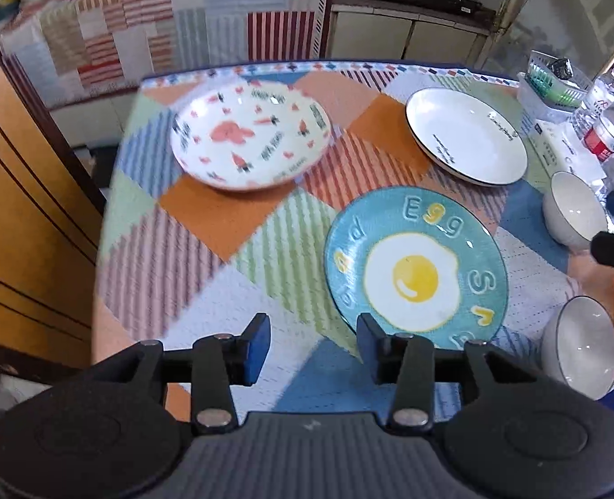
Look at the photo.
How far off is pixel (27,257) from whoever took this picture?
367 mm
Estimate depth: pixel (325,21).
1038 mm
Is it the case that pixel (138,379) is closer to the camera than pixel (96,76)?
yep
Say how far pixel (434,136) is from pixel (529,175).
173 mm
distance pixel (325,21) and pixel (96,76)
919 mm
Pixel (434,136) is less than 250 mm from camera, true?
nope
So which is further, pixel (592,207) or pixel (529,175)?
pixel (529,175)
